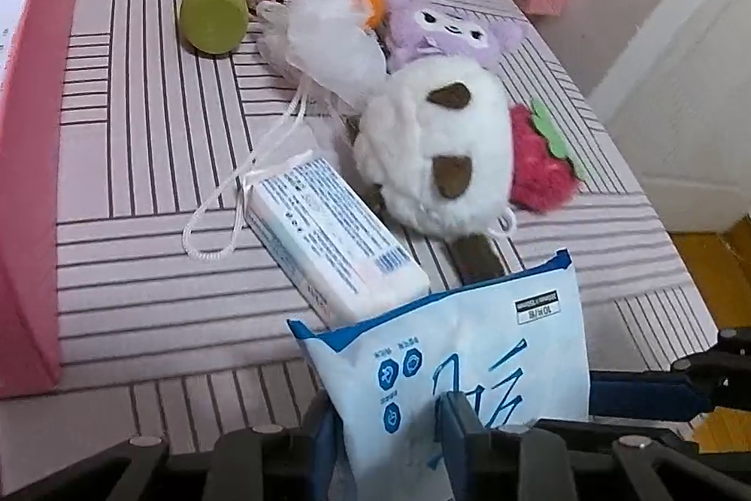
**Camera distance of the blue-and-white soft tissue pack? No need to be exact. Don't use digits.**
Seventeen centimetres.

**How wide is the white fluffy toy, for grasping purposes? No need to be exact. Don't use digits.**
Seven centimetres.

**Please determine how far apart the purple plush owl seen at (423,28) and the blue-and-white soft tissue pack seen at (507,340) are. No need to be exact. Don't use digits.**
Twenty-three centimetres.

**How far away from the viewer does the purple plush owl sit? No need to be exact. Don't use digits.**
Thirty-two centimetres.

